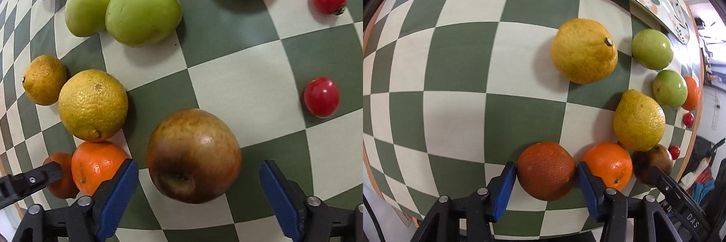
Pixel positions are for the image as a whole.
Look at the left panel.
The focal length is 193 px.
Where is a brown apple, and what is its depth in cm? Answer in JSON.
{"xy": [194, 155], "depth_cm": 10.1}
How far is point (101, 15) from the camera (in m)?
0.14
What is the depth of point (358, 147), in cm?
13.1
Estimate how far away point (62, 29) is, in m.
0.18
